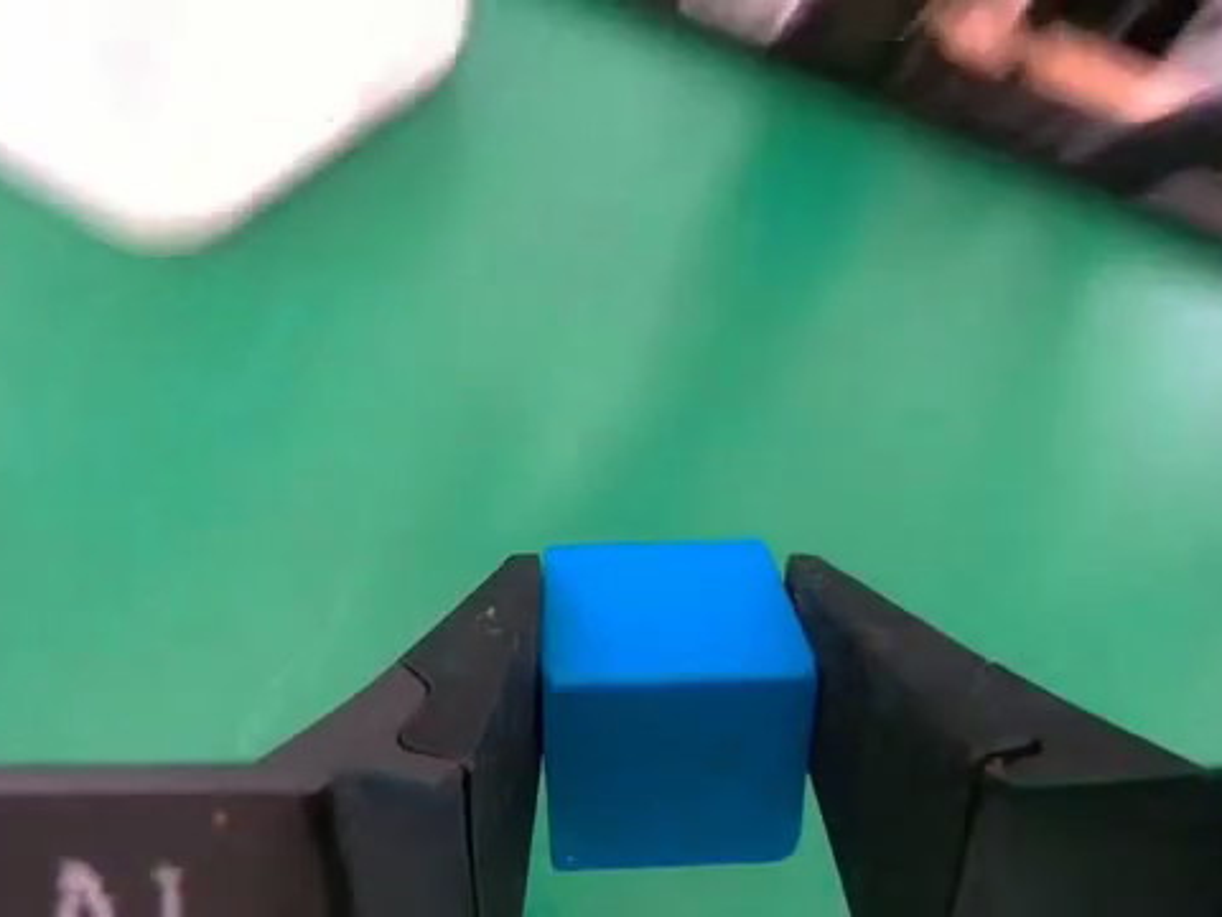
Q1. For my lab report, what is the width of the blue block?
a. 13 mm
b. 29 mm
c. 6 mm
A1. b

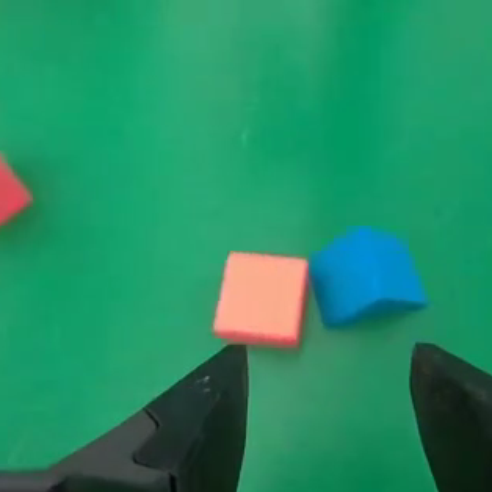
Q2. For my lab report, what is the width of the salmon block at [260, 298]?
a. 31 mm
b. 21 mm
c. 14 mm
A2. a

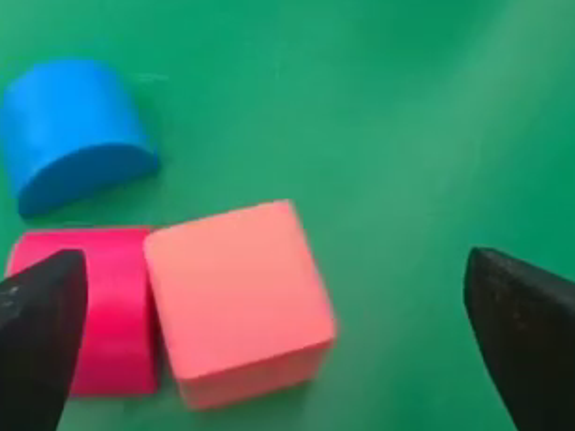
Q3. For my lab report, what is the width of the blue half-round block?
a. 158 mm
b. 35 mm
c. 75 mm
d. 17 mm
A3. b

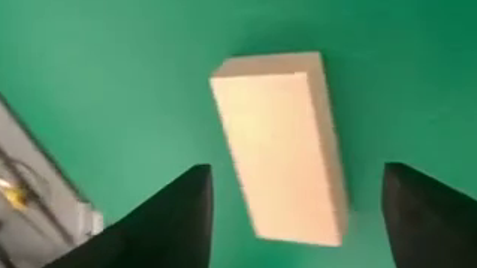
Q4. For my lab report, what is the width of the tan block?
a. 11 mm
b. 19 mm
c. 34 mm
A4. c

